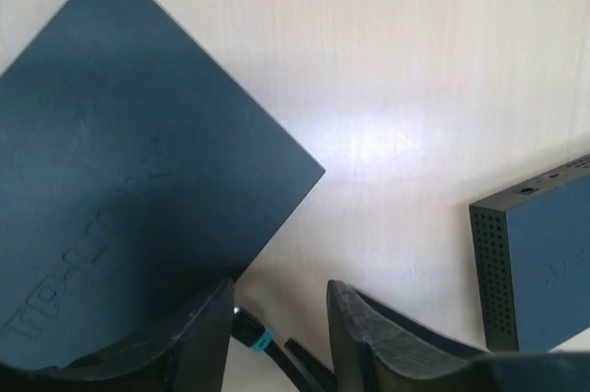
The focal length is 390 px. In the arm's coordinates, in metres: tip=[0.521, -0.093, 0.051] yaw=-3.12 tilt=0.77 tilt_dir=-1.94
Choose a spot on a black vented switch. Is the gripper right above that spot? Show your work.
Black vented switch: pixel (542, 229)
Spot straight below the gripper: (256, 266)
Error right in the image ≈ 0.153 m
Error up in the image ≈ 0.011 m
Image right, in the arm's axes = (cos(yaw), sin(yaw)) = (cos(-3.12), sin(-3.12)) = (-1.000, -0.022)
Image up, in the arm's axes = (-sin(yaw), cos(yaw)) = (0.022, -1.000)
Move = error right × image right + error up × image up = 0.153 × (-1.000, -0.022) + 0.011 × (0.022, -1.000) = (-0.153, -0.014) m
New position = tip + move = (0.521, -0.093) + (-0.153, -0.014) = (0.368, -0.107) m
Length of the move = √((-0.153)² + (-0.014)²) = 0.154 m
Lined up (within 0.02 m)? 0.154 ≥ 0.02, so no
